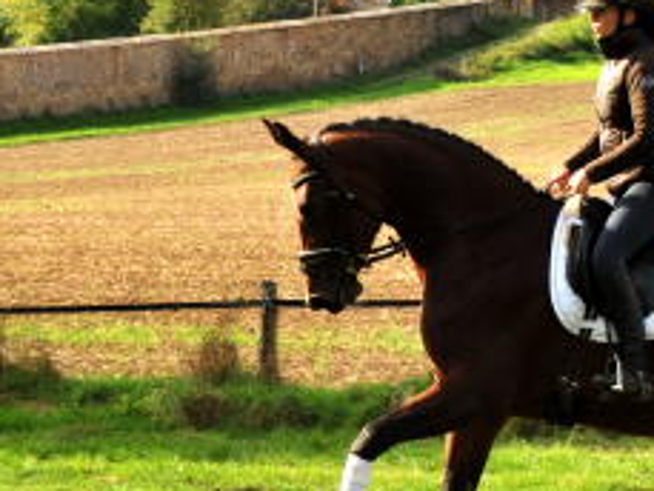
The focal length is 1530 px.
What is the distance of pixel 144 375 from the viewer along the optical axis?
53.7ft

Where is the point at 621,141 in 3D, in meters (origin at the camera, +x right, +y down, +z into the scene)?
(1.50, -0.53, 7.69)

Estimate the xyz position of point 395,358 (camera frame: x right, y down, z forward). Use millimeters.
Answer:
(770, 1255, 17123)

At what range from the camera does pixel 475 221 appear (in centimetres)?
785

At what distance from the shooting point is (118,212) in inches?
1234

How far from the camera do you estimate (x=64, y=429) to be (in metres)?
14.4

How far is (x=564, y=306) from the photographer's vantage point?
24.6 ft

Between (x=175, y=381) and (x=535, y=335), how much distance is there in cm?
831

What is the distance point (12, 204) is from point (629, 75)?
27.3m

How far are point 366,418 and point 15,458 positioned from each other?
10.4 ft

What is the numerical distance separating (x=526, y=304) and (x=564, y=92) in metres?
49.1

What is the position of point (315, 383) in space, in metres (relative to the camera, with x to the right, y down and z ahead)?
(-0.11, 1.41, 15.76)

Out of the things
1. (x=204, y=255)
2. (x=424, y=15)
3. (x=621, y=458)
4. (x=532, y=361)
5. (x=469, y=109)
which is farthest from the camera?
(x=424, y=15)

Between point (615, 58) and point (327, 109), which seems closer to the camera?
point (615, 58)

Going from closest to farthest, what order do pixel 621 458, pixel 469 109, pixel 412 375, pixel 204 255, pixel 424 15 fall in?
pixel 621 458, pixel 412 375, pixel 204 255, pixel 469 109, pixel 424 15

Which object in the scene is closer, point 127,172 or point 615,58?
point 615,58

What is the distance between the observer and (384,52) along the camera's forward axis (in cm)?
6572

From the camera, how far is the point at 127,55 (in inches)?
2169

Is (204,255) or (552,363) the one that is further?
(204,255)

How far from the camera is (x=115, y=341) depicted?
1854cm

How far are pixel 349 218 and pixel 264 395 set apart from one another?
7103mm

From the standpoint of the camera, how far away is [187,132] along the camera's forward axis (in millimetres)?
50283

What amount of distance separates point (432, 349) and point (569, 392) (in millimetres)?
714
